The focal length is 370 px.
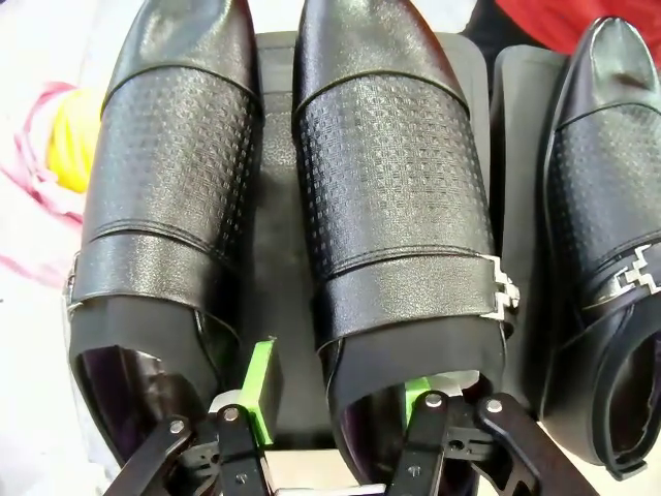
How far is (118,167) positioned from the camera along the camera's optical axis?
0.124m

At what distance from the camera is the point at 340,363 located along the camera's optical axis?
11.9 centimetres

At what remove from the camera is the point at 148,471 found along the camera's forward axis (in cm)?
7.6

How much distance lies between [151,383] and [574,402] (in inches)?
9.18

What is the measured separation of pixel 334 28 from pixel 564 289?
0.575 feet

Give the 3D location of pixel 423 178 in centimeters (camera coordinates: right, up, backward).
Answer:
(3.2, 2.6, -12.6)

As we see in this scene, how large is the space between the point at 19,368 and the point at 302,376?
1.742 m

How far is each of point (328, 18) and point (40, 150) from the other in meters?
0.529

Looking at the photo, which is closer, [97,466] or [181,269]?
[181,269]

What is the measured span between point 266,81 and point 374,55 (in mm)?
69

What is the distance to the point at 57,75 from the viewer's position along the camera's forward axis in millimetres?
1211

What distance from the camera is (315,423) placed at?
0.752 ft

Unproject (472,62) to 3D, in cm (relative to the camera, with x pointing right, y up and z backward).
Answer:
(7.8, 10.6, -17.9)

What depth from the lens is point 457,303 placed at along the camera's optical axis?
4.50 inches

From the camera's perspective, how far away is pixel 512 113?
186 mm

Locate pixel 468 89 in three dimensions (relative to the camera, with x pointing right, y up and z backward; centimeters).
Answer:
(7.4, 9.0, -18.2)

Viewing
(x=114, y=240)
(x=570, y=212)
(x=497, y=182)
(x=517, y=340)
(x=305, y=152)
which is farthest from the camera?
(x=517, y=340)

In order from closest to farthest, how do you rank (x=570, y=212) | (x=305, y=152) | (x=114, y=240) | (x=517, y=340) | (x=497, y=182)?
(x=114, y=240) → (x=305, y=152) → (x=570, y=212) → (x=497, y=182) → (x=517, y=340)

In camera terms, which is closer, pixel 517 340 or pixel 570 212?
pixel 570 212

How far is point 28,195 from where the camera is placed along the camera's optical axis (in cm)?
44.4

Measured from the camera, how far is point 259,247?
20.2cm

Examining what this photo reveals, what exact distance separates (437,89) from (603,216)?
0.107 metres

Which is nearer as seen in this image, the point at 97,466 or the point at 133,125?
the point at 133,125
